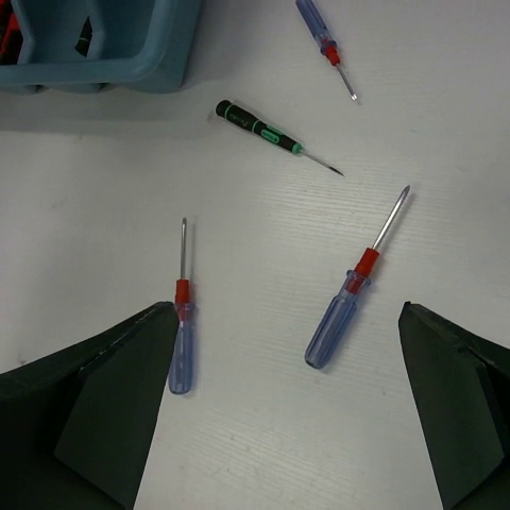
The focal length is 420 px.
Q1. Seen from the wrist camera, if the blue-handled screwdriver at x=184, y=351 were carried over to a box held by the gripper, which way would the blue-handled screwdriver at x=184, y=351 move, left or right?
[a] left
[b] right
A1. b

Q2. From the camera's view, which side of the blue-handled screwdriver at x=184, y=351 faces away from the blue screwdriver at x=321, y=37, left or right, so a sideways reach there won't hit the blue screwdriver at x=321, y=37?
[a] right
[b] left
A2. b

